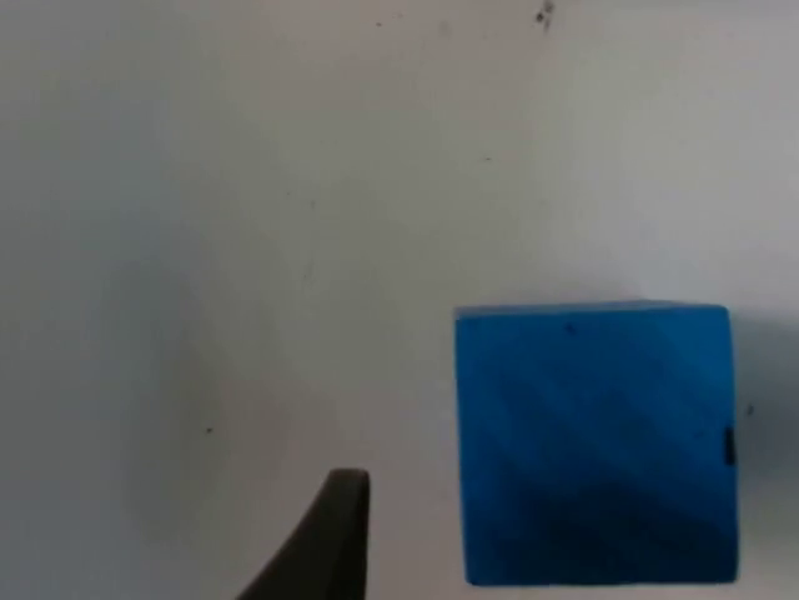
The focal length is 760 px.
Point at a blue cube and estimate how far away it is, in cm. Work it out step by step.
Location: (597, 406)
Edge pixels: (460, 448), (733, 440)
Span in pixels = √((733 − 460)² + (448 − 440)²) = 273 px
Real span ≈ 4.8 cm
Distance = focal length × real span ÷ span in pixels = 760 × 4.8 ÷ 273 = 13.4 cm
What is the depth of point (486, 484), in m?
0.14
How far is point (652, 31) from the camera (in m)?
0.19
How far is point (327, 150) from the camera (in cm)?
19.3
